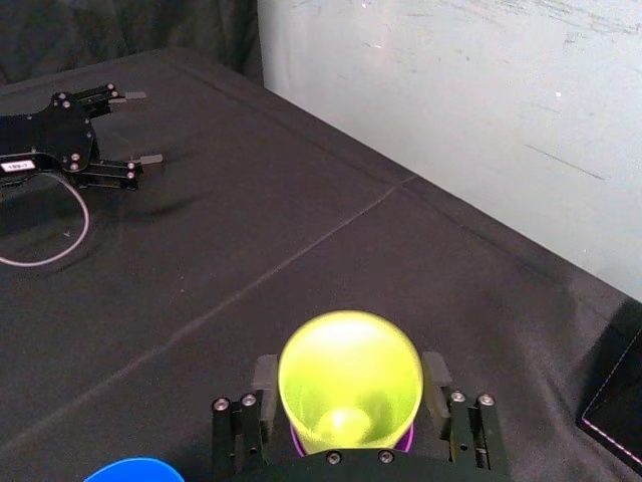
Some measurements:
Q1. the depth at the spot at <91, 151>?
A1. 0.333 meters or so.

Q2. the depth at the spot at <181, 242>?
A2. 0.401 meters or so.

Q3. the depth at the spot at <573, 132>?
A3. 0.578 meters or so.

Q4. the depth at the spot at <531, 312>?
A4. 0.351 meters or so.

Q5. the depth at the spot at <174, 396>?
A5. 0.292 meters or so.

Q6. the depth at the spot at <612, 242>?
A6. 0.609 meters or so.

